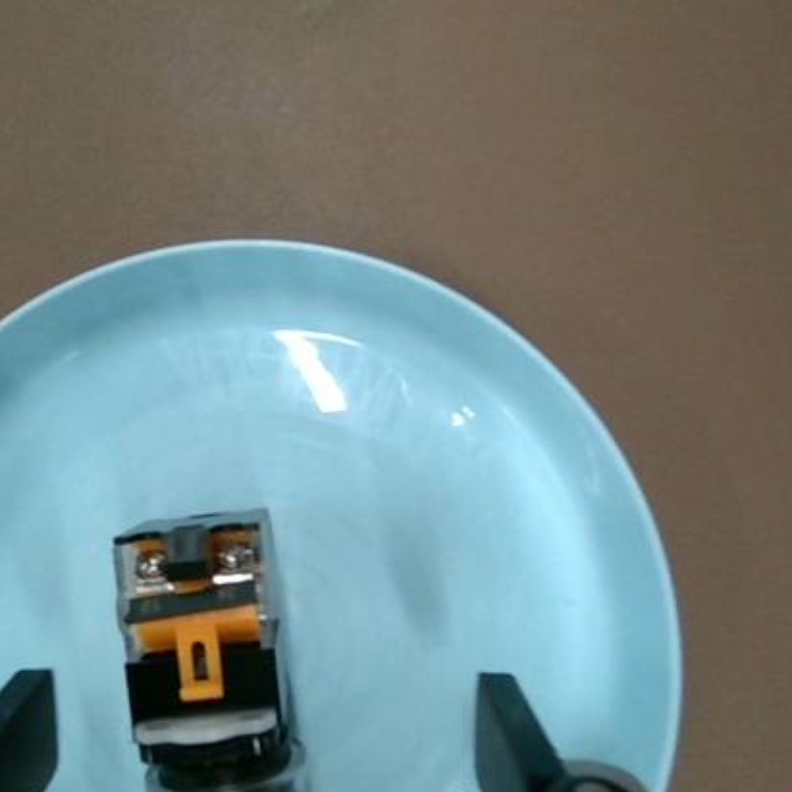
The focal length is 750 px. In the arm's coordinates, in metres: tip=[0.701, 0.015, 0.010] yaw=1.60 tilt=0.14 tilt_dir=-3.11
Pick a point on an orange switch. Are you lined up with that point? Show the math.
Orange switch: at (201, 686)
Spot straight below the gripper: (265, 716)
Error right in the image ≈ -0.011 m
Error up in the image ≈ 0.012 m
Image right, in the arm's axes = (cos(yaw), sin(yaw)) = (cos(1.60), sin(1.60)) = (-0.029, 1.000)
Image up, in the arm's axes = (-sin(yaw), cos(yaw)) = (-1.000, -0.029)
Move = error right × image right + error up × image up = -0.011 × (-0.029, 1.000) + 0.012 × (-1.000, -0.029) = (-0.012, -0.011) m
New position = tip + move = (0.701, 0.015) + (-0.012, -0.011) = (0.689, 0.004) m
Distance to move = √((-0.012)² + (-0.011)²) = 0.016 m
Lined up (within 0.02 m)? 0.016 < 0.02, so yes
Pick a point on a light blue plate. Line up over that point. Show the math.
Light blue plate: at (500, 503)
Spot straight below the gripper: (265, 716)
Error right in the image ≈ 0.055 m
Error up in the image ≈ 0.045 m
Image right, in the arm's axes = (cos(yaw), sin(yaw)) = (cos(1.60), sin(1.60)) = (-0.029, 1.000)
Image up, in the arm's axes = (-sin(yaw), cos(yaw)) = (-1.000, -0.029)
Move = error right × image right + error up × image up = 0.055 × (-0.029, 1.000) + 0.045 × (-1.000, -0.029) = (-0.047, 0.054) m
New position = tip + move = (0.701, 0.015) + (-0.047, 0.054) = (0.654, 0.069) m
Distance to move = √((-0.047)² + 0.054²) = 0.072 m
Lined up before the move (within 0.02 m)? 0.072 ≥ 0.02, so no
